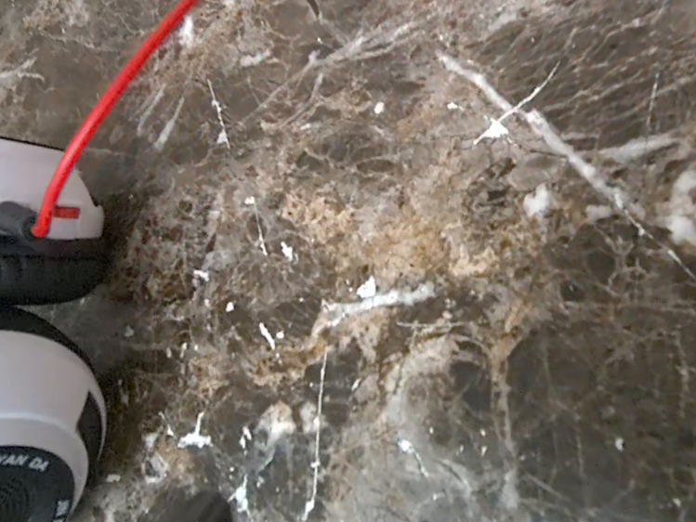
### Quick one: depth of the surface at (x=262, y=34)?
255 mm.

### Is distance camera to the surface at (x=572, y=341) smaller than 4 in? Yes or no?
No.

